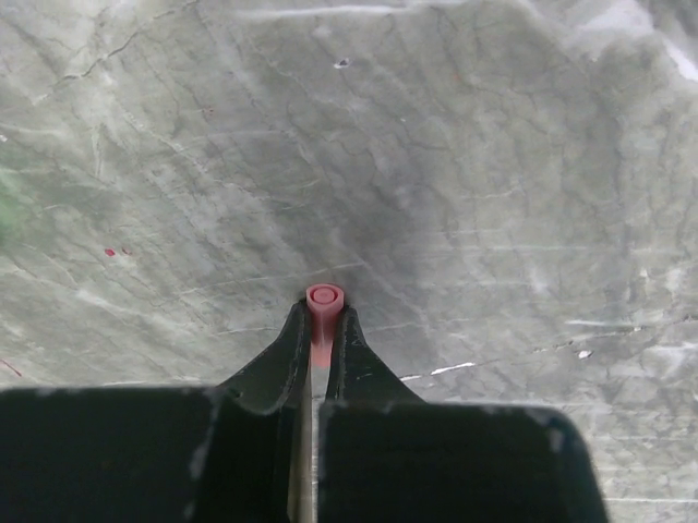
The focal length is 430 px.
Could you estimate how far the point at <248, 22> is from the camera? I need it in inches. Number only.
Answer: 3.7
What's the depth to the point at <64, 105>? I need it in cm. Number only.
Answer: 10.5
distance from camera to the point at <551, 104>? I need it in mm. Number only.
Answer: 104
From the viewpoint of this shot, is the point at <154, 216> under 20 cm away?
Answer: Yes
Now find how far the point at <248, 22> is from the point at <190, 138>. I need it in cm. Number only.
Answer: 3.3
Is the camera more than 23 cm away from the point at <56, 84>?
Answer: No
